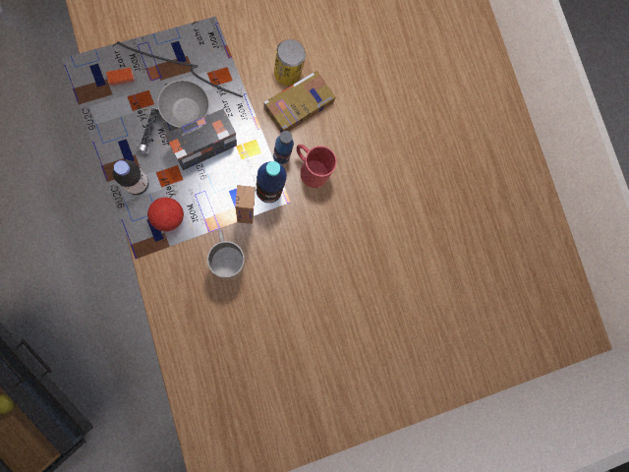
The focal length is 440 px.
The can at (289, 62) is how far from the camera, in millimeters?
1105mm
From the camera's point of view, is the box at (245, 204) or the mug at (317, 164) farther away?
The mug
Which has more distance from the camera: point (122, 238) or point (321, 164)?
Point (122, 238)
